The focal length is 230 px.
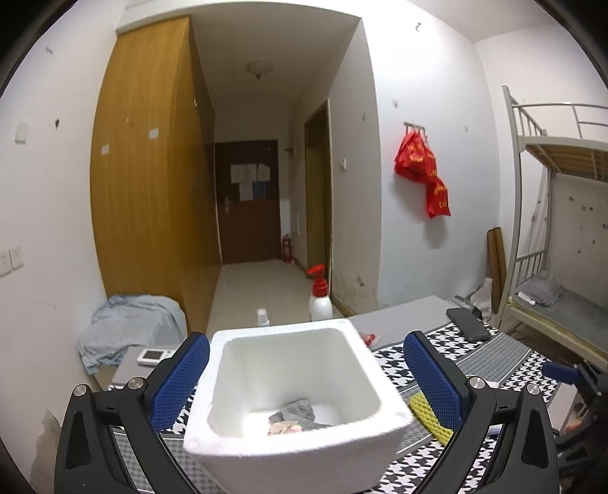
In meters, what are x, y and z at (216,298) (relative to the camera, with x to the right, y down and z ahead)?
(-1.047, 0.395, 2.582)

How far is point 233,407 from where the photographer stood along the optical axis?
22.8 centimetres

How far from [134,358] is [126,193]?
1109 mm

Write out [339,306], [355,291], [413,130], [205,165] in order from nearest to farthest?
[413,130] < [355,291] < [339,306] < [205,165]

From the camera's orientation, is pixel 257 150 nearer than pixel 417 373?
No

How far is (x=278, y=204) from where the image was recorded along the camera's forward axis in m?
3.829

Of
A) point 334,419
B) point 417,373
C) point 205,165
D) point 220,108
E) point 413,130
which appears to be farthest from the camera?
point 220,108

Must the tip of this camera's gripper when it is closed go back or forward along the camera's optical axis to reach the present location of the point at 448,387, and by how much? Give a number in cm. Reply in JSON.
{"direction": "back", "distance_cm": 6.7}

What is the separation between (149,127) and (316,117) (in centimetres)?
181.0

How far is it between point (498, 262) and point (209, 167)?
3701 millimetres

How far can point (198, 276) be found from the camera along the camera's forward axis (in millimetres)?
1909

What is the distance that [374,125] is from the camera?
50.92 inches

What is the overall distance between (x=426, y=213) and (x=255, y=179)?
289.7 centimetres

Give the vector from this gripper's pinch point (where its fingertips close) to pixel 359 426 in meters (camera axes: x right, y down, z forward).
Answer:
(0.040, 0.084, 0.009)

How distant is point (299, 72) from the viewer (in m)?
2.004

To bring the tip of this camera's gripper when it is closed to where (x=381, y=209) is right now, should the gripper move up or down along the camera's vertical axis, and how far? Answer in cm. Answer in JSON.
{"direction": "up", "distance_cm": 38.7}

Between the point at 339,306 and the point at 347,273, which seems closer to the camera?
the point at 347,273

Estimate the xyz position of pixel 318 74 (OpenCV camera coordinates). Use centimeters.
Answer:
(13.9, -210.1, 195.1)

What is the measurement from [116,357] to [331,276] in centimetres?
199.7

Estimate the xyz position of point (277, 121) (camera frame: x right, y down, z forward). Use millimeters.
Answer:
(-474, -2424, 3413)

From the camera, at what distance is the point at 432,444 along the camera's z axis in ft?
0.740

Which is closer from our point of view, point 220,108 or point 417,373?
point 417,373

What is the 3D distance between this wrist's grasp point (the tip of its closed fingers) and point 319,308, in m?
0.272

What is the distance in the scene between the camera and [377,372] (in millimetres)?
196

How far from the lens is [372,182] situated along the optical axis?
4.733ft

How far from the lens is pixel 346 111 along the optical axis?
1594 mm

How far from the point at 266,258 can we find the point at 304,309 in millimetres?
1919
